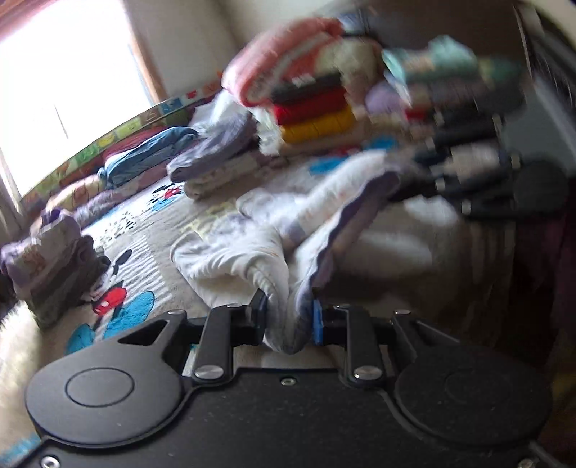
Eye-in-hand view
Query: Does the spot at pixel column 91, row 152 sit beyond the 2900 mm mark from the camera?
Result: no
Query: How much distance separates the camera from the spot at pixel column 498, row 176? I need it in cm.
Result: 13.4
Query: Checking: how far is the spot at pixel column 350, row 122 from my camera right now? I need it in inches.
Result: 23.6
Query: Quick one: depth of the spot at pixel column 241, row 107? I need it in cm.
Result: 132.6
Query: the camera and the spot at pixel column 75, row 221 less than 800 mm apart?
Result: yes
